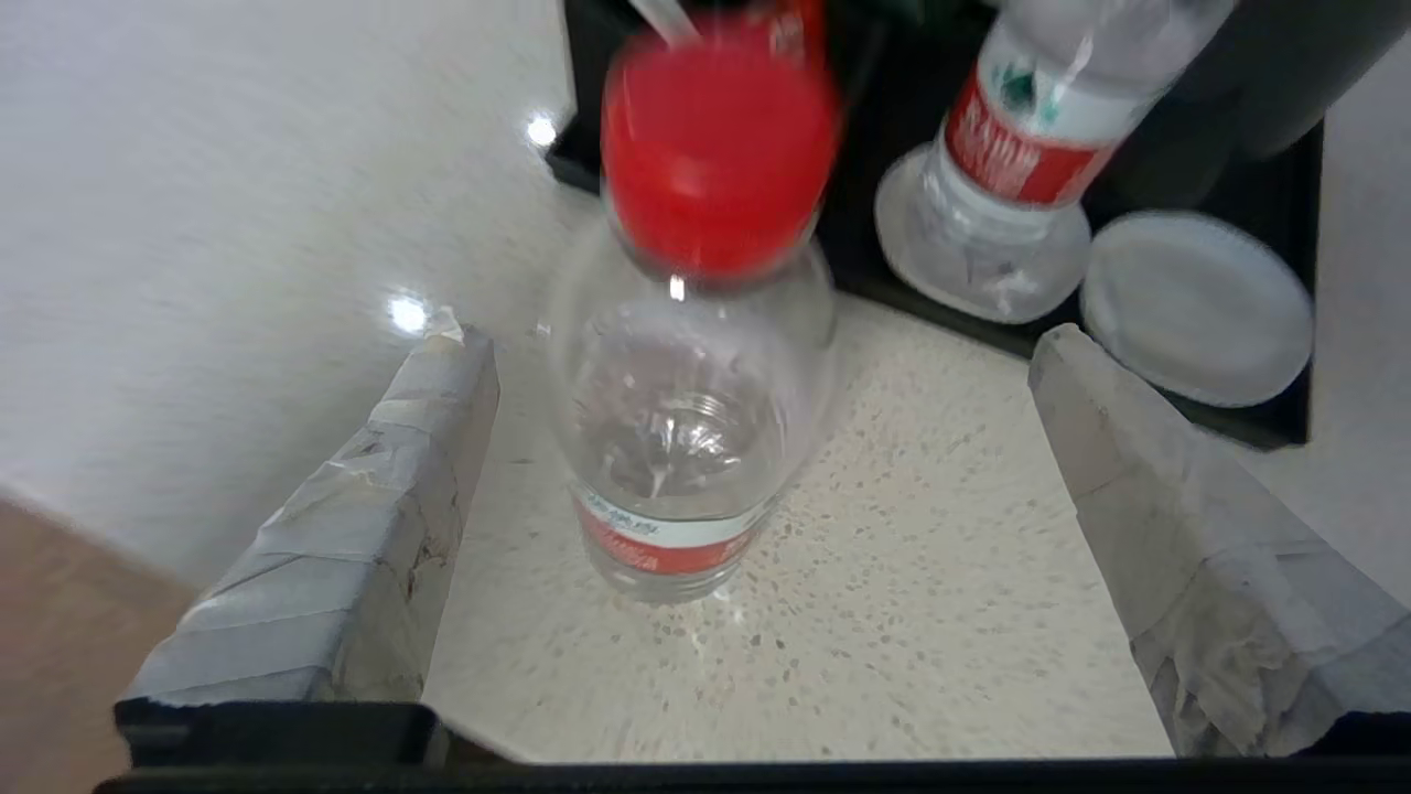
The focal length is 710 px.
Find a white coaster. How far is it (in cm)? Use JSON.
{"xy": [1195, 310], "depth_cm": 30.9}
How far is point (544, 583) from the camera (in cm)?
26.1
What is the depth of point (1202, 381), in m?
0.29
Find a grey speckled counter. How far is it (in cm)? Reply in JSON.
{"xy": [937, 575], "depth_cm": 27.0}
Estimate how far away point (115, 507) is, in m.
0.26
